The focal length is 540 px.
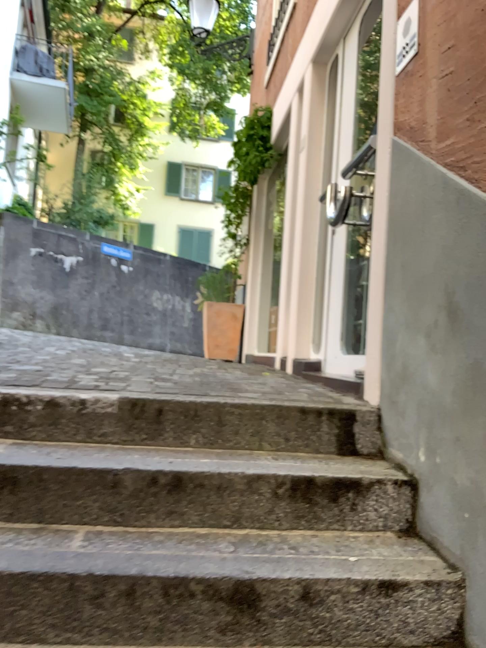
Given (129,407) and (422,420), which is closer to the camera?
(422,420)

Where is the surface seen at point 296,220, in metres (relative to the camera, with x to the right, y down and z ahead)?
(0.38, -0.75, 3.98)

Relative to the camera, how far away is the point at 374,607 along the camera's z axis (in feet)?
4.21

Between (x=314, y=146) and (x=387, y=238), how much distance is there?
210 centimetres

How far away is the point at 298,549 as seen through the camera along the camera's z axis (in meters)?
1.41

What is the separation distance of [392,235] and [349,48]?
1885mm

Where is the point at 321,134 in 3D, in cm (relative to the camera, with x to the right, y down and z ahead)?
(53, -128, 370)

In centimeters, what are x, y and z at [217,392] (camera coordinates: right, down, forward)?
(-10, 27, 211)

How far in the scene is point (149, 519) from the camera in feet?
4.96

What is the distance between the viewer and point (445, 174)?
1554 mm

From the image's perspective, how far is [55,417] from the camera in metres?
1.79

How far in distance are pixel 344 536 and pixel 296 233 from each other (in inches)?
108

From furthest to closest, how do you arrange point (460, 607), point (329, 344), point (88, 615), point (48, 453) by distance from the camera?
point (329, 344) → point (48, 453) → point (460, 607) → point (88, 615)

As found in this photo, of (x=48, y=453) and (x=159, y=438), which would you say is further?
(x=159, y=438)

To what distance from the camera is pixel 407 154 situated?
183 centimetres

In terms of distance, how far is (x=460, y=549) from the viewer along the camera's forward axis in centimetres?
131

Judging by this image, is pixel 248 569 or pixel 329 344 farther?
pixel 329 344

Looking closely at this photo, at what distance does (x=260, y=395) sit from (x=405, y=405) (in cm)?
57

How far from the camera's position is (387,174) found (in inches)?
77.6

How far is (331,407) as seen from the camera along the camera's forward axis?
74.6 inches

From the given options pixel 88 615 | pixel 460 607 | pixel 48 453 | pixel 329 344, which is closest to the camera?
pixel 88 615

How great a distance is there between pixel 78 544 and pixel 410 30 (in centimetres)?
191

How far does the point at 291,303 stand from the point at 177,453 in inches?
89.5
